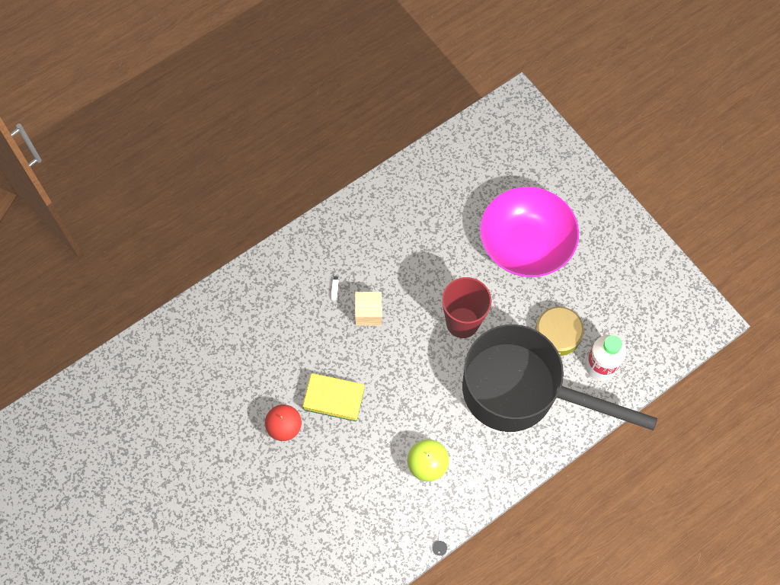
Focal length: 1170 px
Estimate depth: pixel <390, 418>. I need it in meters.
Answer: Pixel <390, 418> sits about 2.06m away.
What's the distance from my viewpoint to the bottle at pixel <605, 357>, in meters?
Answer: It's roughly 2.00m from the lens.
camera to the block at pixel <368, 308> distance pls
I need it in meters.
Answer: I'd say 2.08m.
